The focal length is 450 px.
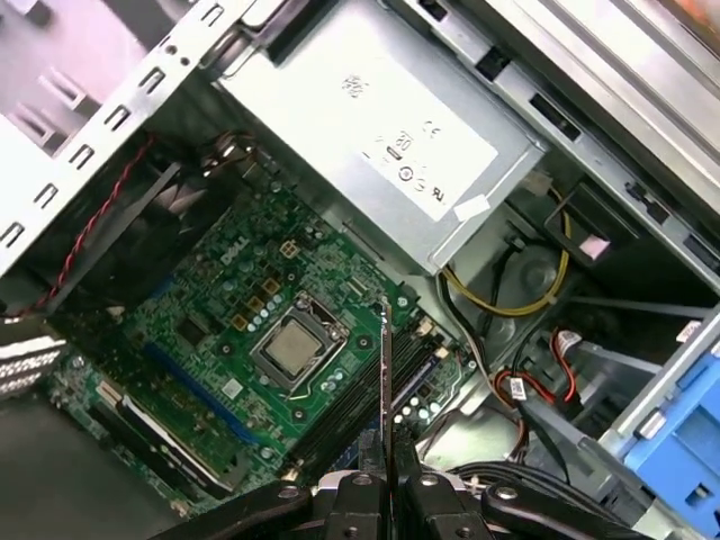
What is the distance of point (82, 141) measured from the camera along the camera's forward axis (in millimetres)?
186

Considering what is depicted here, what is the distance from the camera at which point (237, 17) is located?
18.8 centimetres

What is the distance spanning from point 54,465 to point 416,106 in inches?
12.84

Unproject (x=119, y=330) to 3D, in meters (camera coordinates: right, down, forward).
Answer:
(-0.177, 0.040, 0.328)

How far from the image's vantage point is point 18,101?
1.143ft

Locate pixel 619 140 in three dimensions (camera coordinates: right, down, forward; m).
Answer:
(0.110, -0.058, 0.187)

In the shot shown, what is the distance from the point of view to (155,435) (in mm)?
273

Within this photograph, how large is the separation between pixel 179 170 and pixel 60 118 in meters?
0.226

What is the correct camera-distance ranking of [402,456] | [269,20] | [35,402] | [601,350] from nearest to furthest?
[402,456]
[269,20]
[601,350]
[35,402]

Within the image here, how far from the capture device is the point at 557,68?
7.30 inches

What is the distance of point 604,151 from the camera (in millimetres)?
193

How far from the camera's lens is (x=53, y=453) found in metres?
0.307

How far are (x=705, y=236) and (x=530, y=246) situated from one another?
6.37 inches

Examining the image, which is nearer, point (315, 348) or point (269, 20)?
point (269, 20)

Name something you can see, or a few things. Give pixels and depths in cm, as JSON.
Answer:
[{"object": "processor socket", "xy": [295, 348], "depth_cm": 33.8}]

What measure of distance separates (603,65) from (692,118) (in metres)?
0.084

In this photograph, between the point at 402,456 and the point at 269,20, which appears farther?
the point at 269,20

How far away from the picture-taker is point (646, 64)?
14.04 inches
